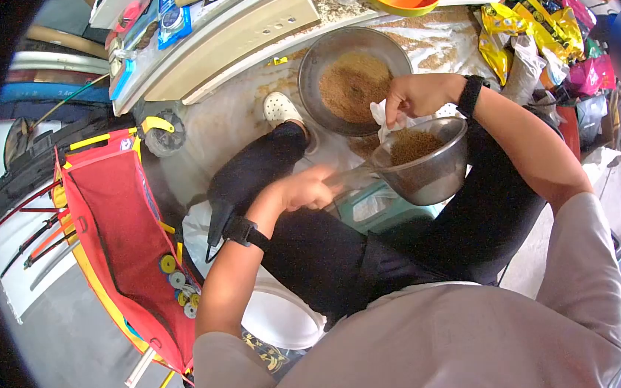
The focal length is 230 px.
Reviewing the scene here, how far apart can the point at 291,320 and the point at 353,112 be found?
79.4cm

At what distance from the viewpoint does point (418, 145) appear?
37.4 centimetres

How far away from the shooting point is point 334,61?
68.6 centimetres

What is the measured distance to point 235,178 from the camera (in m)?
0.367

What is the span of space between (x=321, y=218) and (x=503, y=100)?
37.6 centimetres

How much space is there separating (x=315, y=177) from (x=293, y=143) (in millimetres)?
276

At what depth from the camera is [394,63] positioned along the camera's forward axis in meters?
0.637

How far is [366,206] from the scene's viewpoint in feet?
2.662

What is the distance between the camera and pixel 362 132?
0.708 m

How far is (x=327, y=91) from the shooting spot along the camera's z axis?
2.329 feet

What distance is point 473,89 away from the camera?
0.693 feet

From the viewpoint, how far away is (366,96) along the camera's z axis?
2.224ft

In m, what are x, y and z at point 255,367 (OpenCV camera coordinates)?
(-0.072, 0.206, 0.209)

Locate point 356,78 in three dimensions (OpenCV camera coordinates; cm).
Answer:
(14.6, -38.8, 67.8)

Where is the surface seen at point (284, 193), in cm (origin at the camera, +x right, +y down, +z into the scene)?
(-3.7, -0.1, 32.5)

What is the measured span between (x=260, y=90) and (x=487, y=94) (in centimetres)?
76.6
